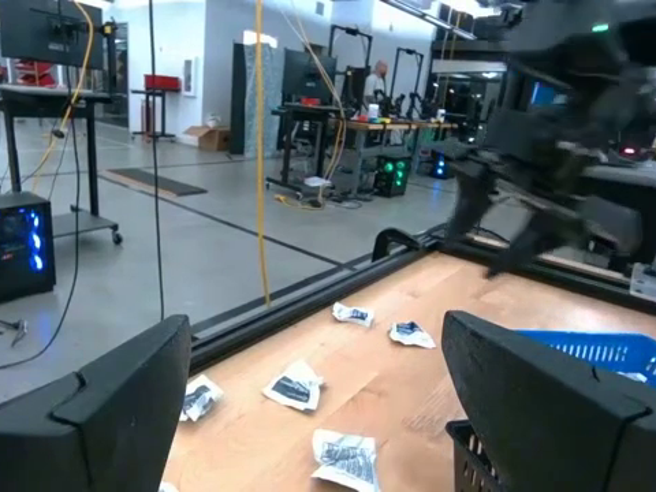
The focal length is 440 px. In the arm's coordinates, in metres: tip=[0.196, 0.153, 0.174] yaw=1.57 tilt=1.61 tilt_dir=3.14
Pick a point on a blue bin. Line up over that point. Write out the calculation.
Blue bin: pixel (622, 353)
Spot straight below the gripper: below the picture
Offset right in the picture ≈ 0.329 m
Offset up in the picture ≈ 0.260 m
Picture right, in the arm's axes = (cos(yaw), sin(yaw)) = (cos(1.57), sin(1.57)) = (0.001, 1.000)
Picture up, in the arm's axes = (-sin(yaw), cos(yaw)) = (-1.000, 0.001)
Move = offset right × picture right + offset up × picture up = 0.329 × (0.001, 1.000) + 0.260 × (-1.000, 0.001) = (-0.260, 0.329) m
New position = tip + move = (0.196, 0.153) + (-0.260, 0.329) = (-0.064, 0.482) m
Distance to move = √((-0.260)² + 0.329²) = 0.419 m
Lined up to begin with (within 0.02 m)? 0.419 ≥ 0.02, so no
